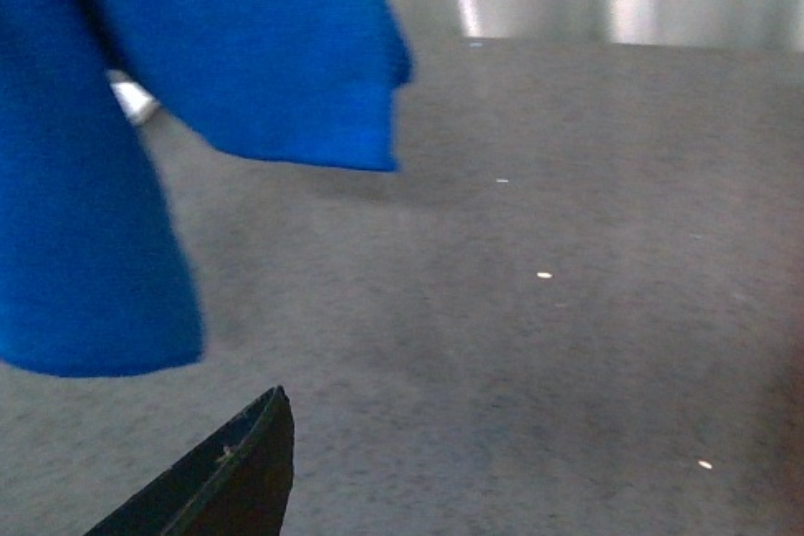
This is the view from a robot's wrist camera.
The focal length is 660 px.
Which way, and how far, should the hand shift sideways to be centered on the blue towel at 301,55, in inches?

For the blue towel at 301,55: 3.4 in to the left.

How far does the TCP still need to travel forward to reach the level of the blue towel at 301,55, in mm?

The blue towel at 301,55: 186 mm.

